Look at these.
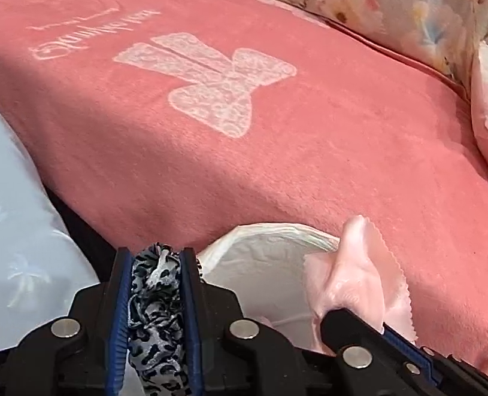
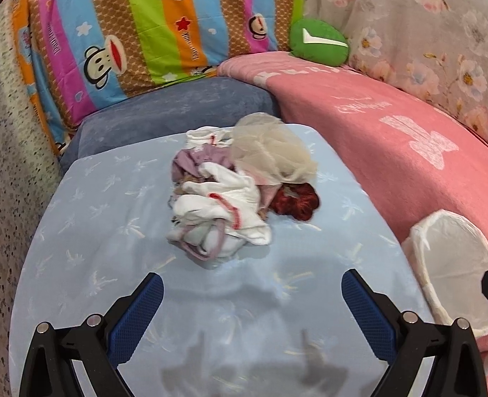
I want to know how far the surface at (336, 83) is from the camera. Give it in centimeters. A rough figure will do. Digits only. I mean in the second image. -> 69
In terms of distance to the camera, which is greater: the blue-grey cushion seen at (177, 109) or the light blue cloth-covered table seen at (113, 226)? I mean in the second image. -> blue-grey cushion
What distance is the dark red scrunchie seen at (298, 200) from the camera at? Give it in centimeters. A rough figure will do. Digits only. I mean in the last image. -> 30
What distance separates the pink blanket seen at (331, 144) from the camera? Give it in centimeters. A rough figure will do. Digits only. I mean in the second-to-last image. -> 48
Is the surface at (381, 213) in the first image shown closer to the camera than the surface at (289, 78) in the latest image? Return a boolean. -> true
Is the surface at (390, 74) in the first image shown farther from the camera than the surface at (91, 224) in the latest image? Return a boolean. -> true
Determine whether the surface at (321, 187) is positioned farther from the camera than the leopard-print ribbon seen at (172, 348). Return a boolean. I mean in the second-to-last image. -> true
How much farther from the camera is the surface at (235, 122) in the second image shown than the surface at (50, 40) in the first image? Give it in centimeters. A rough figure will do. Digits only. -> 28
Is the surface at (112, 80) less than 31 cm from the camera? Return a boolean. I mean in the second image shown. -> false
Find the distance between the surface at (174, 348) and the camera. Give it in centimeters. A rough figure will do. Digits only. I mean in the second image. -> 19
